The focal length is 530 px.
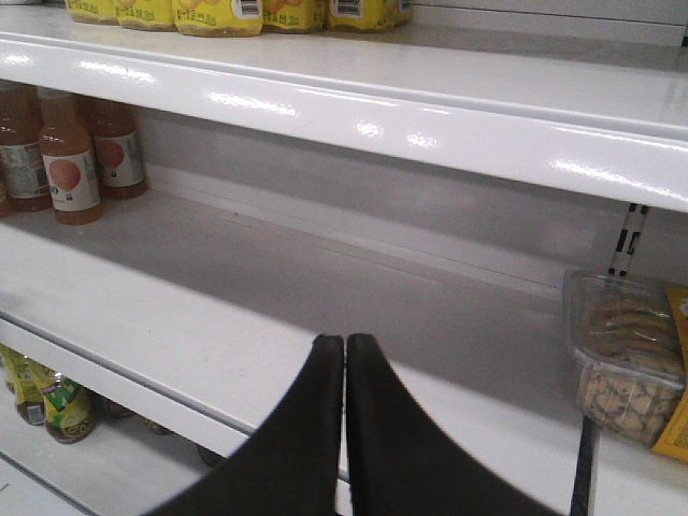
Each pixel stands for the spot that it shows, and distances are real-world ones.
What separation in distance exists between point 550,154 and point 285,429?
0.200 m

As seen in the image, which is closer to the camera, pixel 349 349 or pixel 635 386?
pixel 349 349

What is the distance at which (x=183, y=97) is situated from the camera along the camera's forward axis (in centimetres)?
32.4

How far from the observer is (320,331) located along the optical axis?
1.910 feet

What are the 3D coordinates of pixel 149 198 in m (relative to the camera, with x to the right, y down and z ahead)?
(-0.323, -0.077, 0.885)

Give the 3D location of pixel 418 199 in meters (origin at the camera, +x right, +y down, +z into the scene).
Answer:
(0.097, -0.058, 0.677)

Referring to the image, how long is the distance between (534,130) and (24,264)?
67.5cm

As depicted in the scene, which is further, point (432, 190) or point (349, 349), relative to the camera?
point (432, 190)

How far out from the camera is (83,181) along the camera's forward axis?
30.24 inches

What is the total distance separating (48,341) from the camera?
1.827ft

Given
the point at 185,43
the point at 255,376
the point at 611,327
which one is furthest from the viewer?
the point at 255,376

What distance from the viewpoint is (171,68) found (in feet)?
1.063

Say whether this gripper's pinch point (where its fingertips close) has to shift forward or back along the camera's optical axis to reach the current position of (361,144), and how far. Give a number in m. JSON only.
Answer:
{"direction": "forward", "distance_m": 0.157}

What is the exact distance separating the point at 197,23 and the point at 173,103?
0.368 feet

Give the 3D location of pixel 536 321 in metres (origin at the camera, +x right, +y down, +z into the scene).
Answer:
(0.222, 0.089, 0.607)

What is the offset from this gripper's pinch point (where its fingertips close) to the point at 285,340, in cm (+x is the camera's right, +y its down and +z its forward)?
(-6.2, 7.3, 44.8)

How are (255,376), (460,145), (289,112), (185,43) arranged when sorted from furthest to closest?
(255,376) → (185,43) → (289,112) → (460,145)

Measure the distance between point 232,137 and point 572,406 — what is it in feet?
1.881

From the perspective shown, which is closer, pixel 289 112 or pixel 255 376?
pixel 289 112

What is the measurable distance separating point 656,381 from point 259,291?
1.387 ft

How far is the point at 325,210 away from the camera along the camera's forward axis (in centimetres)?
75.7

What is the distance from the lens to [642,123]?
22.7cm

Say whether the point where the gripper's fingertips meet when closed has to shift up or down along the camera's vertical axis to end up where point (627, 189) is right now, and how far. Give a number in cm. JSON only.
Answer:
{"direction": "up", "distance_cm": 5.3}

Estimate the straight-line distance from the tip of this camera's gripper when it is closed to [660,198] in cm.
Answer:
17.4

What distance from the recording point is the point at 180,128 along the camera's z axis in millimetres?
836

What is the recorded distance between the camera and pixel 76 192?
2.529 feet

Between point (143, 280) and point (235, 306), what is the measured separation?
0.136m
